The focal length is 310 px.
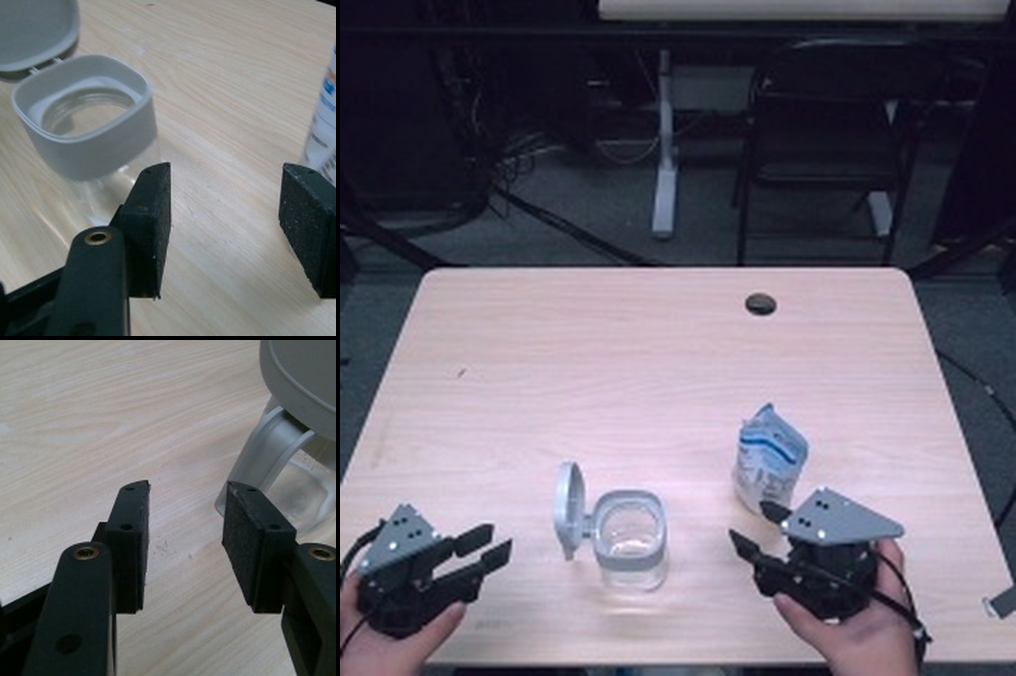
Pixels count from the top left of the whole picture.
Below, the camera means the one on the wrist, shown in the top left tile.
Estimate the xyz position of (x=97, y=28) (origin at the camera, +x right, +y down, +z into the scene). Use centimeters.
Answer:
(-10.3, -20.6, 46.0)

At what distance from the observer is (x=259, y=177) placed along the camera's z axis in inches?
10.61

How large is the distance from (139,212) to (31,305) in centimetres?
3.0

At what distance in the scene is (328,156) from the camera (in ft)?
0.478

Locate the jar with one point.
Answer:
(86, 125)

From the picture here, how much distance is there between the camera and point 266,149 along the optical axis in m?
0.290

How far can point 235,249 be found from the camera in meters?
0.228

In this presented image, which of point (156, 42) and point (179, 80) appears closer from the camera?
point (179, 80)

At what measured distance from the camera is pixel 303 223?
8.2 cm

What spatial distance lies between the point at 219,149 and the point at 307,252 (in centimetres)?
22.0

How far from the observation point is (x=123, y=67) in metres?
0.211

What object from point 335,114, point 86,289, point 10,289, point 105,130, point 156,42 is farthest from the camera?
point 156,42

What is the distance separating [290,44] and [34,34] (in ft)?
1.125

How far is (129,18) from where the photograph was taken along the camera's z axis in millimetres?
477

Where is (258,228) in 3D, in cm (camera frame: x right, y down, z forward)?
(7.2, 4.9, 23.7)

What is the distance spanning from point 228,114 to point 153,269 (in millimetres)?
271

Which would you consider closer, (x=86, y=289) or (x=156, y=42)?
(x=86, y=289)

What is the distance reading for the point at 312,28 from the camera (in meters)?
0.440
